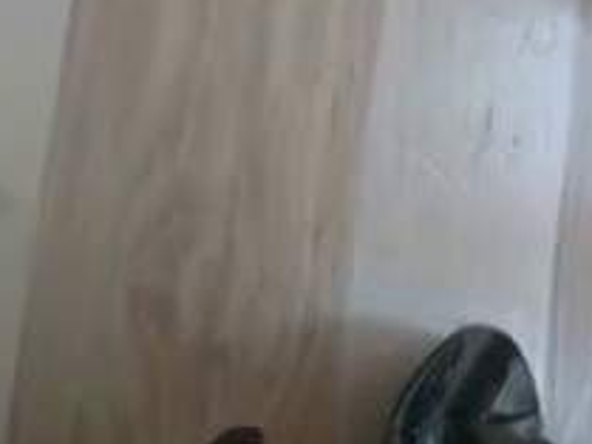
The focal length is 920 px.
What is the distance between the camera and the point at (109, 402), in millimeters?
roughly 109 millimeters
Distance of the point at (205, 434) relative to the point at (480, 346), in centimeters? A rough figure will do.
roughly 4 centimeters
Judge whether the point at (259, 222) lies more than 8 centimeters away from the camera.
yes
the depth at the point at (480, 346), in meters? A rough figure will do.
roughly 0.13 meters
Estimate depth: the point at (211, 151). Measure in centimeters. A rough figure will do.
roughly 12 centimeters
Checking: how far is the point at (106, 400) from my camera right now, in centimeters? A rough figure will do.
roughly 11 centimeters
